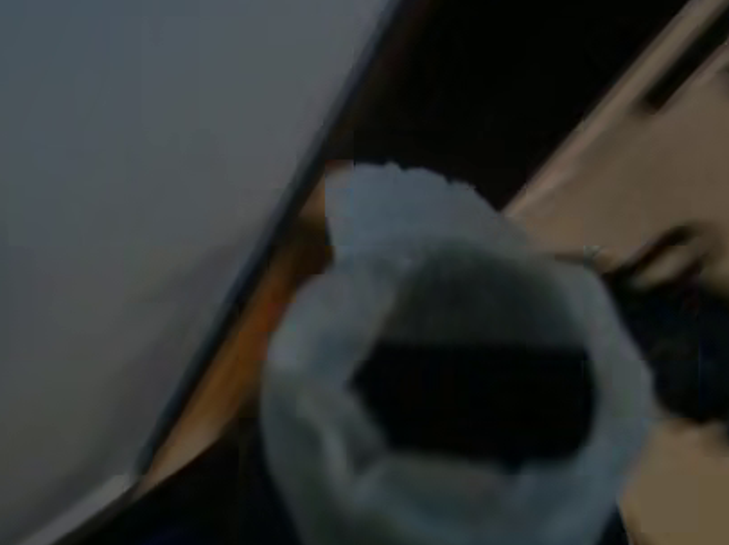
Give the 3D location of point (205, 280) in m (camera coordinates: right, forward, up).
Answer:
(-0.102, 0.473, -0.005)

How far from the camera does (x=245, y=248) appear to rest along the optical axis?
480 mm

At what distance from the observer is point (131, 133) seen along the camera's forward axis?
0.903ft

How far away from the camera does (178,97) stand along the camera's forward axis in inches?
11.05

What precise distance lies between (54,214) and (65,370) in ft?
0.54

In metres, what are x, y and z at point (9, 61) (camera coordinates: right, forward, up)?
(-0.101, 0.204, 0.060)

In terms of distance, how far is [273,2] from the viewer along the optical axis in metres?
0.28

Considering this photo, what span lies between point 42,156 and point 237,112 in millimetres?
100

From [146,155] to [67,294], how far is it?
0.09m

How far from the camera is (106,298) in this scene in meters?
0.38

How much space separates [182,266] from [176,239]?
3.8cm

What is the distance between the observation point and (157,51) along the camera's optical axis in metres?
0.25

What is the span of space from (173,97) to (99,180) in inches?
1.74

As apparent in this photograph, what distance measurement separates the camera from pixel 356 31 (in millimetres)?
346

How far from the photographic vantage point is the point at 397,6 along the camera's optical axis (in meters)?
0.34

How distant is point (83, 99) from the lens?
0.24 metres

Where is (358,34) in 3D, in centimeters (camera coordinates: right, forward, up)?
(-0.3, 34.8, 11.5)

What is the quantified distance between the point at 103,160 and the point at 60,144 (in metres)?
0.03
